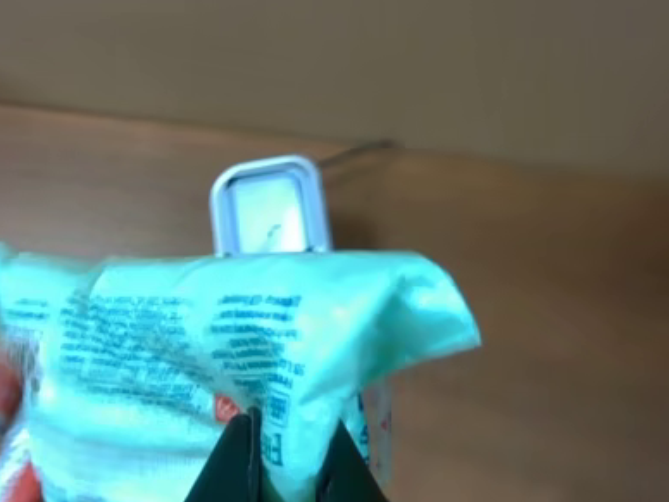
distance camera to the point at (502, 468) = 16.8 in
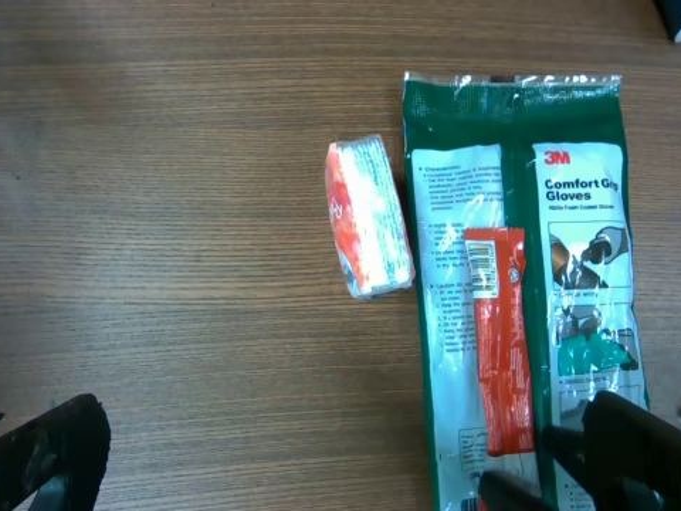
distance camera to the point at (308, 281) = 10.2 in
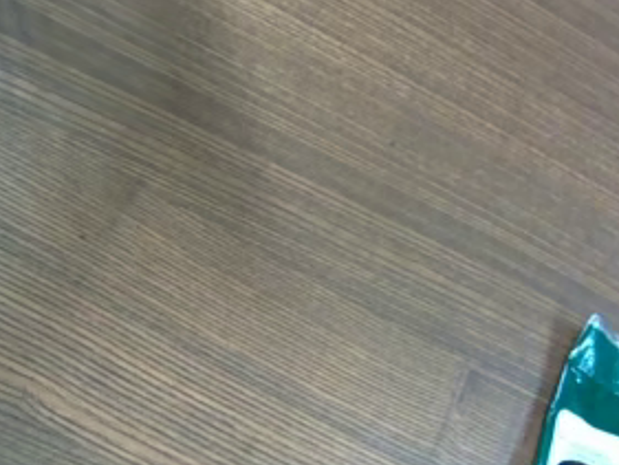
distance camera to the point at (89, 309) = 10.5 in
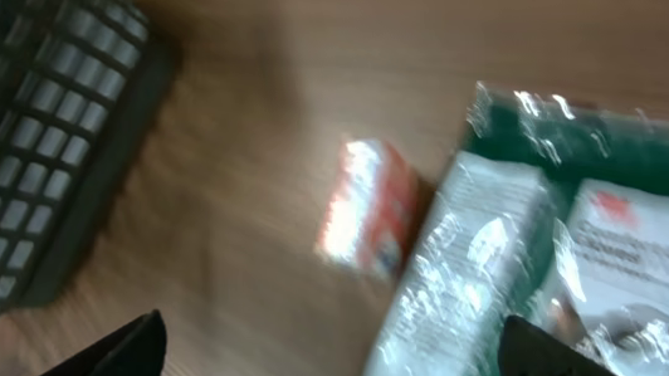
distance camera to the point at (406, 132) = 11.0 in
